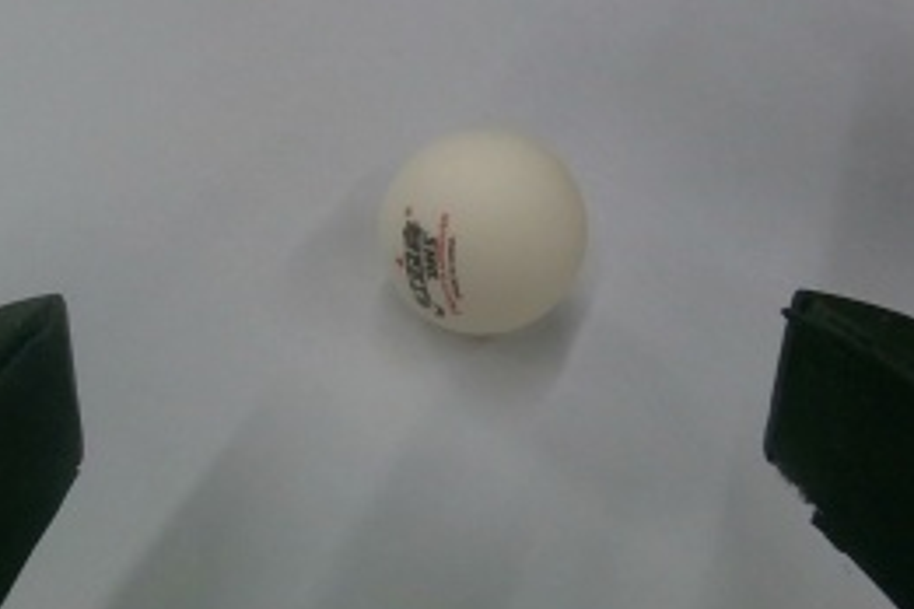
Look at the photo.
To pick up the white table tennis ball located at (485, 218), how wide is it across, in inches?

1.5

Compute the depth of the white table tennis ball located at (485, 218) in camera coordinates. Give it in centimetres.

13.2

